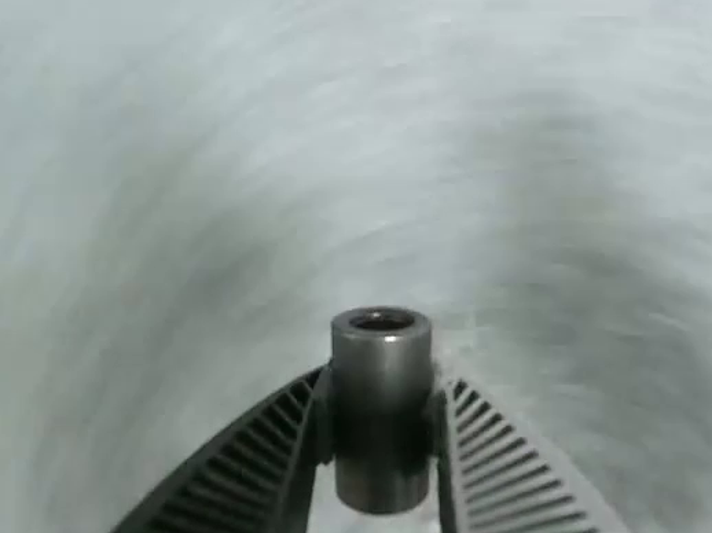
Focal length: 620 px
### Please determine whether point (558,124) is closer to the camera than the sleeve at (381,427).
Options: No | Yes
No

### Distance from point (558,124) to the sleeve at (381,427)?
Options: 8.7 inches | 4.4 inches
8.7 inches

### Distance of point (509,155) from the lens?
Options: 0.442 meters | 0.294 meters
0.294 meters

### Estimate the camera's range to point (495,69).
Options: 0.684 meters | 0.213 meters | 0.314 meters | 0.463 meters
0.314 meters

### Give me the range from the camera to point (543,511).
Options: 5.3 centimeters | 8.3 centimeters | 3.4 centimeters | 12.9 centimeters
8.3 centimeters

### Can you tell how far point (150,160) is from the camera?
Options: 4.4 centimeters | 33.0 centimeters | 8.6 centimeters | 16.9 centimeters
33.0 centimeters

